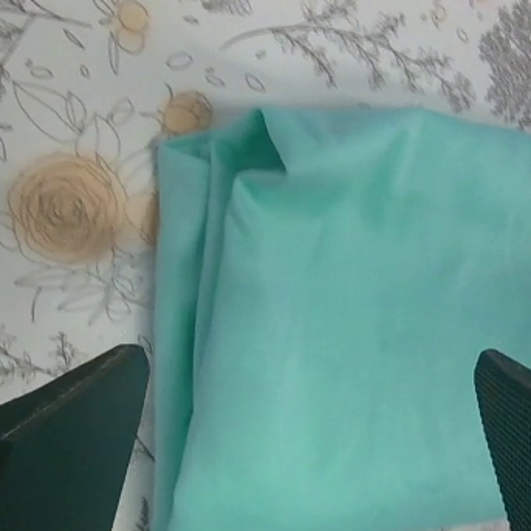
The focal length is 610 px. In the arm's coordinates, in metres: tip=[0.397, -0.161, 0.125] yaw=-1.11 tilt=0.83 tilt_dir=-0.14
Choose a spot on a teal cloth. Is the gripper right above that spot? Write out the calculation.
Teal cloth: pixel (349, 251)
Spot straight below the gripper: (182, 291)
Gap right in the picture ≈ 0.068 m
Gap up in the picture ≈ 0.011 m
Picture right, in the arm's axes = (cos(yaw), sin(yaw)) = (cos(-1.11), sin(-1.11)) = (0.445, -0.896)
Picture up, in the arm's axes = (-sin(yaw), cos(yaw)) = (0.896, 0.445)
Move = gap right × picture right + gap up × picture up = 0.068 × (0.445, -0.896) + 0.011 × (0.896, 0.445) = (0.040, -0.056) m
Target = tip + move = (0.397, -0.161) + (0.040, -0.056) = (0.437, -0.217) m
Distance to move = √(0.040² + (-0.056)²) = 0.069 m
Lined up (within 0.02 m)? 0.069 ≥ 0.02, so no
